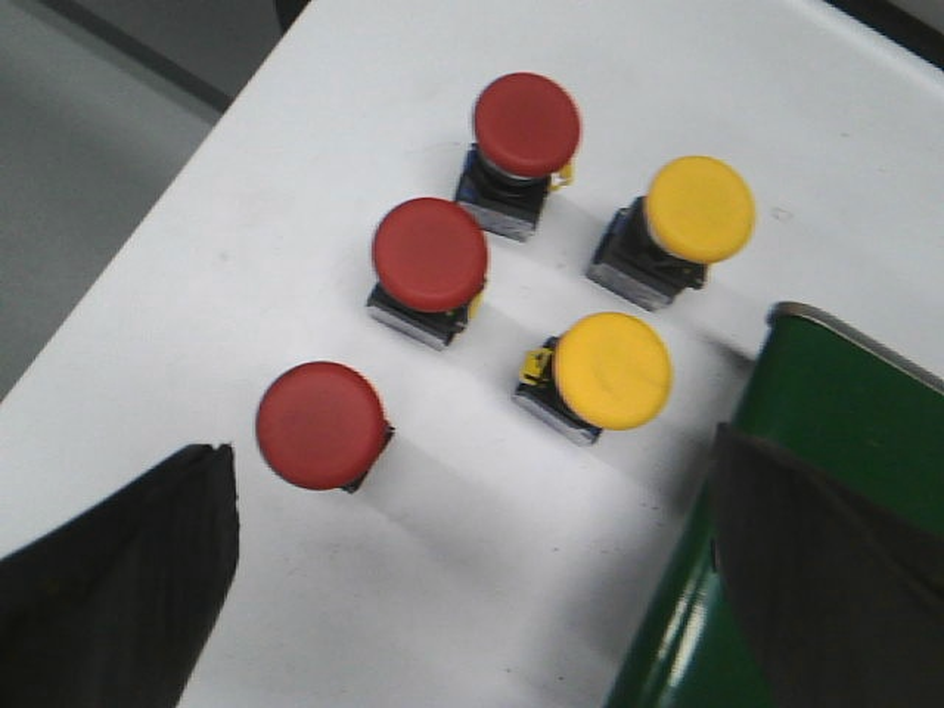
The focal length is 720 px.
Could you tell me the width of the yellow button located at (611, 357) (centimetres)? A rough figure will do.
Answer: Roughly 4 centimetres.
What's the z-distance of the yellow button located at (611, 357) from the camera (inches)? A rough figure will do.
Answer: Roughly 9 inches.
